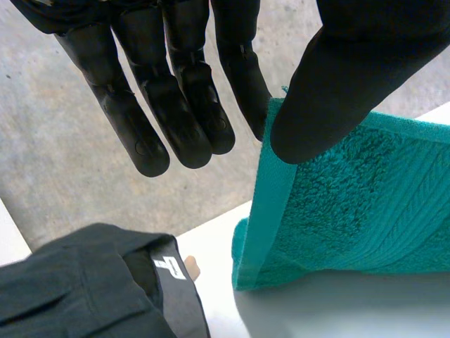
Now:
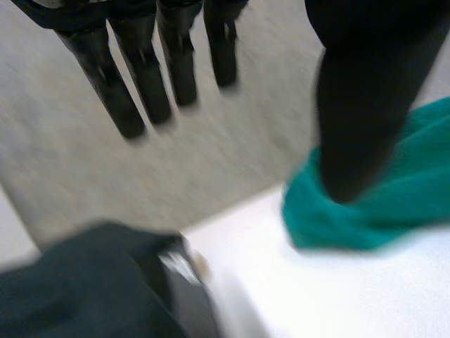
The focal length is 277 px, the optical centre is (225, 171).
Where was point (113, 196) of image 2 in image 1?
[108, 201]
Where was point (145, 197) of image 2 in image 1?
[140, 202]
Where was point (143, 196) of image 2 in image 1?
[137, 202]
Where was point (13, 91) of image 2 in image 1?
[10, 100]
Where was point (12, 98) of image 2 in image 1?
[9, 107]
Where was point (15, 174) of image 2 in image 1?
[12, 180]
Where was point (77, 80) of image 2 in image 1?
[73, 89]
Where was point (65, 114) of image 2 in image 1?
[61, 122]
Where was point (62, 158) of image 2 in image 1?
[57, 164]
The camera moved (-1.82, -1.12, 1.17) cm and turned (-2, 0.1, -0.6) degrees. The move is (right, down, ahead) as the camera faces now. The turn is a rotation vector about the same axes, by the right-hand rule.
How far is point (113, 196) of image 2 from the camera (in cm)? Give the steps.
In image 1: (108, 201)
Lens distortion: small
With the camera's turn undone = (108, 201) rotated by (2, -0.1, 0.6) degrees = (108, 190)
Parallax in y = 190 - 196 = -6 px, too small to triangulate
Estimated depth ~ 61.4 cm
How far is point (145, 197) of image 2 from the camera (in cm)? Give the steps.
In image 1: (140, 202)
Lens distortion: small
With the camera's turn undone = (140, 202) rotated by (2, -0.1, 0.6) degrees = (139, 191)
Parallax in x = 139 - 145 = -6 px, too small to triangulate
Estimated depth ~ 62.8 cm
